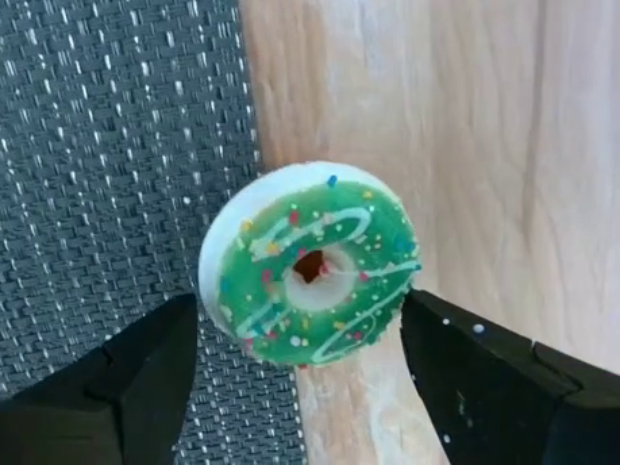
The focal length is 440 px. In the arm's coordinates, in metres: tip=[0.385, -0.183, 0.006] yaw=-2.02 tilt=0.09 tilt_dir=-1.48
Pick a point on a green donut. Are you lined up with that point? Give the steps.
Green donut: at (308, 261)
Where the gripper would land: (295, 302)
Error right in the image ≈ 0.002 m
Error up in the image ≈ 0.013 m
Image right, in the arm's axes = (cos(yaw), sin(yaw)) = (cos(-2.02), sin(-2.02)) = (-0.434, -0.901)
Image up, in the arm's axes = (-sin(yaw), cos(yaw)) = (0.901, -0.434)
Move = error right * image right + error up * image up = 0.002 * (-0.434, -0.901) + 0.013 * (0.901, -0.434) = (0.011, -0.007) m
New position = tip + move = (0.385, -0.183) + (0.011, -0.007) = (0.396, -0.190) m
Length of the move = sqrt(0.011^2 + (-0.007)^2) = 0.013 m
Lined up (within 0.02 m)? 0.013 < 0.02, so yes
